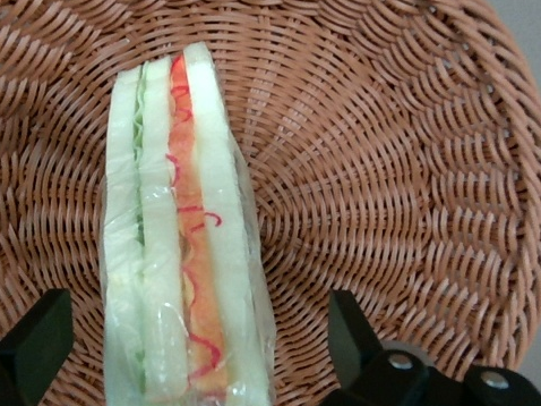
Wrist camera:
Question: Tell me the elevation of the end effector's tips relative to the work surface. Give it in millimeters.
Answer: About 86 mm.

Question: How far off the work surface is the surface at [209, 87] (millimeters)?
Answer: About 59 mm.

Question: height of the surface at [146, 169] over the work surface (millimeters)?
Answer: About 82 mm.

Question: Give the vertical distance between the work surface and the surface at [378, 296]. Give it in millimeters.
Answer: About 16 mm.

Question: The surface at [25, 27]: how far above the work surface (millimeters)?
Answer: About 42 mm.

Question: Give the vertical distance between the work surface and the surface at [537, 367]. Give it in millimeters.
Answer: About 0 mm.

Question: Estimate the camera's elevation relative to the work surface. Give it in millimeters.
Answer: About 239 mm.

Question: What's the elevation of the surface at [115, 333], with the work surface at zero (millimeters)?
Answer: About 116 mm.

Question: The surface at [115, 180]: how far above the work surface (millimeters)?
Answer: About 82 mm.

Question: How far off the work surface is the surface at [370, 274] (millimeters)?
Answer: About 16 mm.

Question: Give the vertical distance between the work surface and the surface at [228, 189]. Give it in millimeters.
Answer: About 89 mm.

